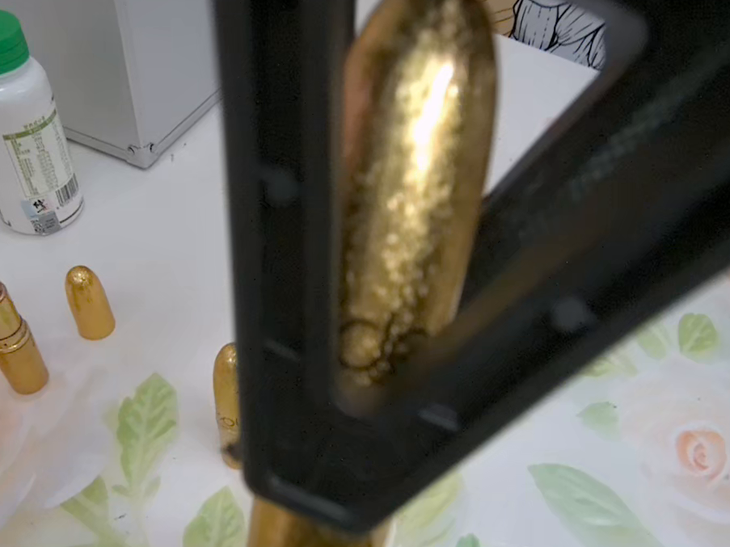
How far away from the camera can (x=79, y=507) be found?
220mm

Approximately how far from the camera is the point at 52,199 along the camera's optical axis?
316 mm

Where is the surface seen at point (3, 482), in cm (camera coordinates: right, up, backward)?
(-16.3, -8.8, -22.2)

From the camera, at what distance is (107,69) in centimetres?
33.9

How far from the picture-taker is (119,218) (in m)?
0.345

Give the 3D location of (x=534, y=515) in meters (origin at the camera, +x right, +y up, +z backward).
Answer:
(0.077, -0.106, -0.252)

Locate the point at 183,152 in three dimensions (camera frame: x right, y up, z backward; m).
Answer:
(-0.135, 0.081, -0.398)

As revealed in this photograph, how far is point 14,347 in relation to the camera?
0.232 metres

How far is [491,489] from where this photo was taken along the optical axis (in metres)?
0.257

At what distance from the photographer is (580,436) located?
0.286m

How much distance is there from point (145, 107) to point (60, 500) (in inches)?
9.38

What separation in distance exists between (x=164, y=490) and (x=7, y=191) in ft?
0.628

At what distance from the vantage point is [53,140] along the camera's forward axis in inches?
11.88

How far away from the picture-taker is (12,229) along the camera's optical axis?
326 millimetres
